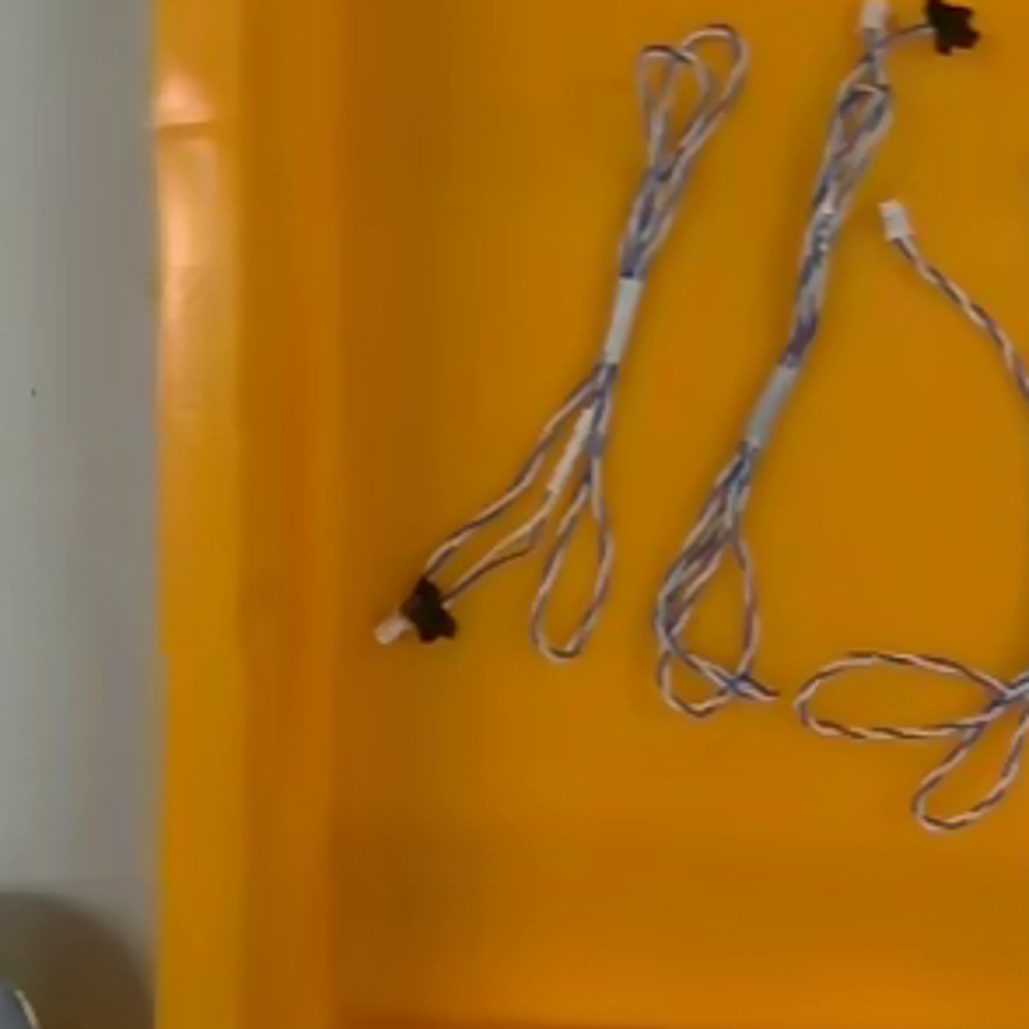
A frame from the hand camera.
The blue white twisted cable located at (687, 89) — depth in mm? About 306mm from the camera.
